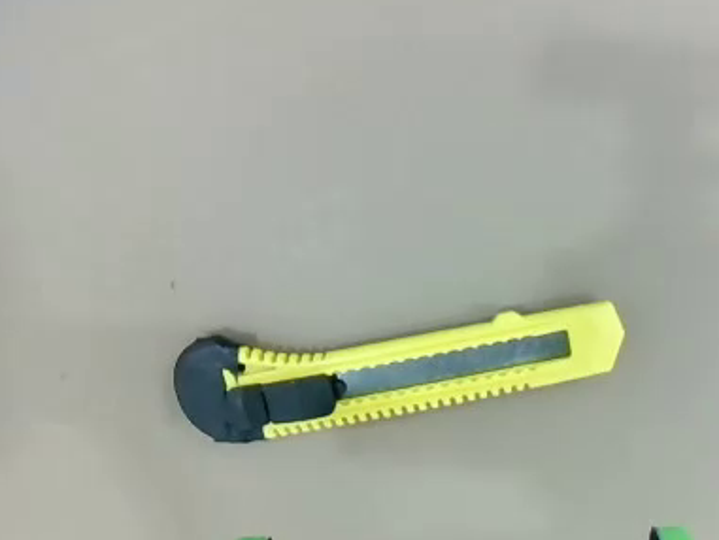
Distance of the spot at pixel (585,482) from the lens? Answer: 0.219 m
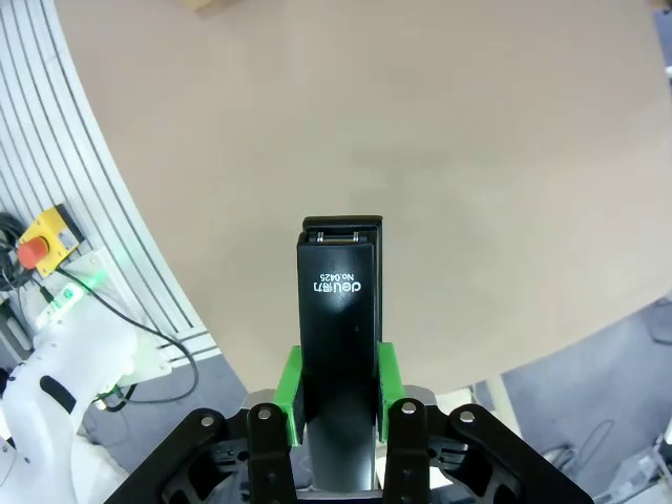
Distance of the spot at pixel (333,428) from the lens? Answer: 0.130 m
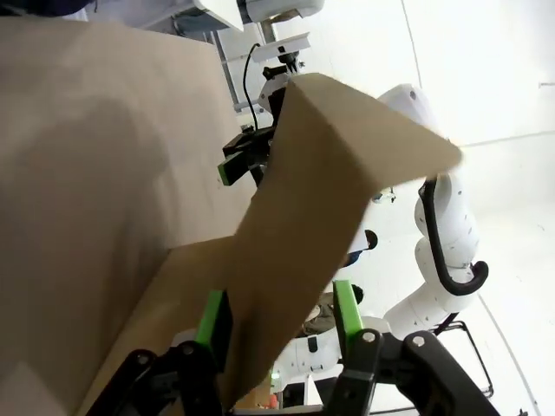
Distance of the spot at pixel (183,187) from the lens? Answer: 0.419 m
